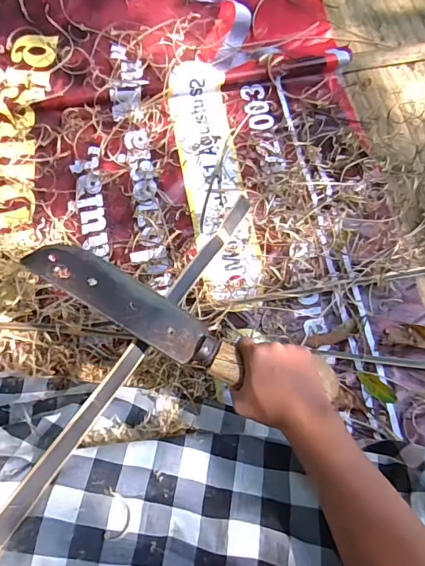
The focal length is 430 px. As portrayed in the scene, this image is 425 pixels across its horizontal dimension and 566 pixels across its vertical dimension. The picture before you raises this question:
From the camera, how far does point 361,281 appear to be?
2.166ft

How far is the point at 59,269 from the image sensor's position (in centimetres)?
47.3

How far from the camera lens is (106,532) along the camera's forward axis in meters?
0.390

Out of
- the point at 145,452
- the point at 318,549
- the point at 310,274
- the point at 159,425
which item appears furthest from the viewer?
the point at 310,274

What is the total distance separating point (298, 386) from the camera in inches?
16.72

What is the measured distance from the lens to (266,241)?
68.4cm

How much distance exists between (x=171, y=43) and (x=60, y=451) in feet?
2.517

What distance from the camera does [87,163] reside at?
740 millimetres

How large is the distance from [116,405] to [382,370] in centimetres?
38.4

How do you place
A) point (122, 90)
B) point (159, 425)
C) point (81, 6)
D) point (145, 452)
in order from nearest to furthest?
point (145, 452) → point (159, 425) → point (122, 90) → point (81, 6)

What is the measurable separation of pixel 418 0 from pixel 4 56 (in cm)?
88.8

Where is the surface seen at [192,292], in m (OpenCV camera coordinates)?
(-0.030, 0.014, 0.642)

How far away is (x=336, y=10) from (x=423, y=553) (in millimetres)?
1000

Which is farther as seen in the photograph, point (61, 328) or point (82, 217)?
point (82, 217)

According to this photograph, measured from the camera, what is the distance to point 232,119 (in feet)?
2.584

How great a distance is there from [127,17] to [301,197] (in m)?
0.522

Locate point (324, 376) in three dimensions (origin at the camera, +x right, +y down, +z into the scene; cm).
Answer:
(13.1, 11.0, 49.8)

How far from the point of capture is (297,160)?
0.767 meters

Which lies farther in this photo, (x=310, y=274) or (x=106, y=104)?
(x=106, y=104)

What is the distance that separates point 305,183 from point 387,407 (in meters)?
0.381

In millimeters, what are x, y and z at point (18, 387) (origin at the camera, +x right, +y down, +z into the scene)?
(-244, 132, 535)

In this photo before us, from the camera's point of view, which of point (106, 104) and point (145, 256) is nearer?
point (145, 256)

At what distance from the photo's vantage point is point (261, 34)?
86.1 centimetres
